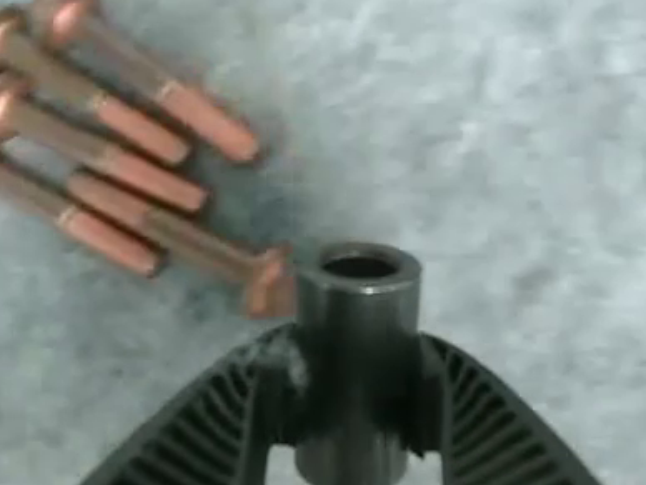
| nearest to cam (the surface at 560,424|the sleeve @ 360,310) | The sleeve @ 360,310. |
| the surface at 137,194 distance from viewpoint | 21 cm. |
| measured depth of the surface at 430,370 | 11 cm. |
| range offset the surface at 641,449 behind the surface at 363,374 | 6 cm. |
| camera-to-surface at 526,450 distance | 10 cm. |
